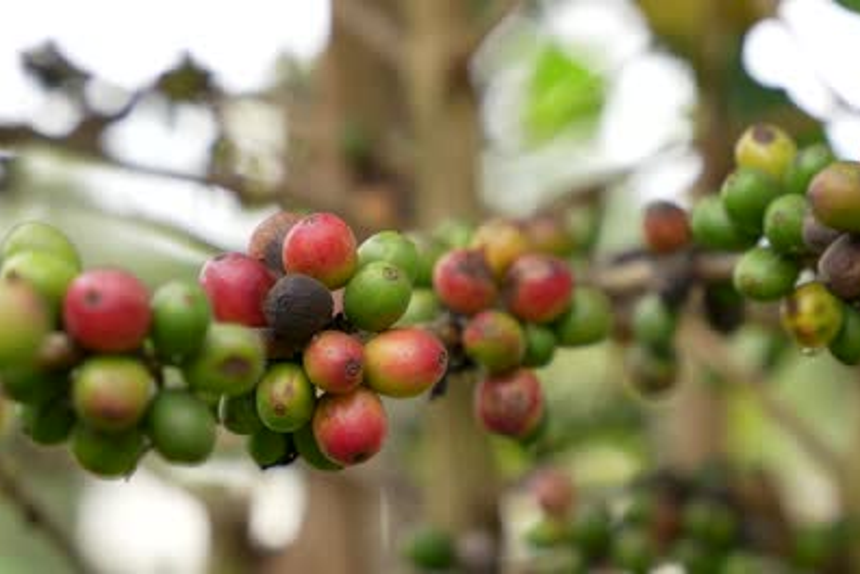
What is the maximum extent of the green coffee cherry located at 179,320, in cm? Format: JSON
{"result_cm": 1.3}
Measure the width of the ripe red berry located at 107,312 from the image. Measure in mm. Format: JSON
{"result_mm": 14}
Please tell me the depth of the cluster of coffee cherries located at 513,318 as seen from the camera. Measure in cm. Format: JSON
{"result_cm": 41.2}
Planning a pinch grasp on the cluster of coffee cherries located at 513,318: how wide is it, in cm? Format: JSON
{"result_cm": 3.8}
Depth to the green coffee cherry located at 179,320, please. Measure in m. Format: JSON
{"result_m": 0.318}
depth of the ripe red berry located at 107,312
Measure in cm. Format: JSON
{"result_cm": 31.0}
